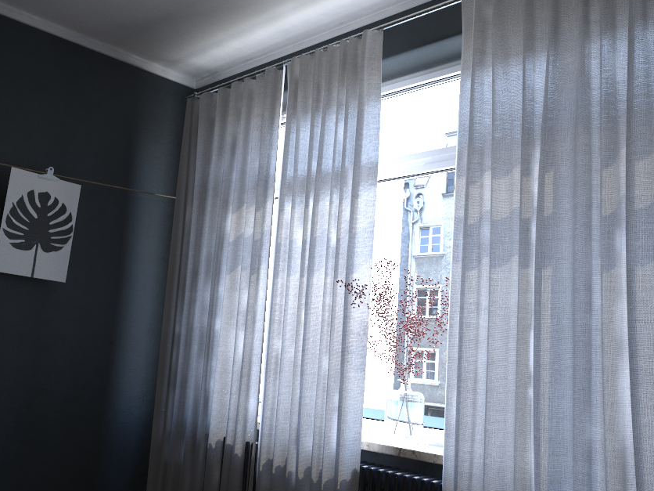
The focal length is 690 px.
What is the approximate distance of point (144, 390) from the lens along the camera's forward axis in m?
4.31

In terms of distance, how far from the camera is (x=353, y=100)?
3.38 meters

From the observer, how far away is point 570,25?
2662 millimetres

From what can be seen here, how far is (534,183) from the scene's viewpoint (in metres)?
2.65

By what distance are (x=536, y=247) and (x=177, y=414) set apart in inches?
93.4

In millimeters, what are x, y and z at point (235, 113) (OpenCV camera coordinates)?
(-535, -776, 4064)

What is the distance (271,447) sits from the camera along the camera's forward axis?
3.40 metres

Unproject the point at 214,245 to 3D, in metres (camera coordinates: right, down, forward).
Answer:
(-0.66, 0.00, 4.05)

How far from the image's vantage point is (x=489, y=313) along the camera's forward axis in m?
2.65

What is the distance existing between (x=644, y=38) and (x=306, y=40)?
2023 mm

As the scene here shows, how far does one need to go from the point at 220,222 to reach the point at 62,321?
1.07 metres

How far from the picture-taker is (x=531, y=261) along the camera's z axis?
2573 millimetres

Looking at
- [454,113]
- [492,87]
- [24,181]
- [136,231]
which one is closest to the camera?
[492,87]

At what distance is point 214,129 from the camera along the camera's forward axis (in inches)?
167

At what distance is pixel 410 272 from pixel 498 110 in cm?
101

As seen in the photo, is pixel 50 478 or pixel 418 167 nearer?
pixel 418 167

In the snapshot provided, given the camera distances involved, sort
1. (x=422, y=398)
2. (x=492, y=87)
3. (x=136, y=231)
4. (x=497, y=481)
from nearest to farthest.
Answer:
(x=497, y=481) < (x=492, y=87) < (x=422, y=398) < (x=136, y=231)

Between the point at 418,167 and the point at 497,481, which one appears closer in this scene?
the point at 497,481

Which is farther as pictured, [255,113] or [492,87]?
[255,113]

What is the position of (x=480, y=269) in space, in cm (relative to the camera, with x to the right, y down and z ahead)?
(60, 10, 274)

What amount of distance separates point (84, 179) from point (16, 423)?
143 centimetres

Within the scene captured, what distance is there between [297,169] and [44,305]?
1655 mm

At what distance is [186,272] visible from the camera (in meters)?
4.22
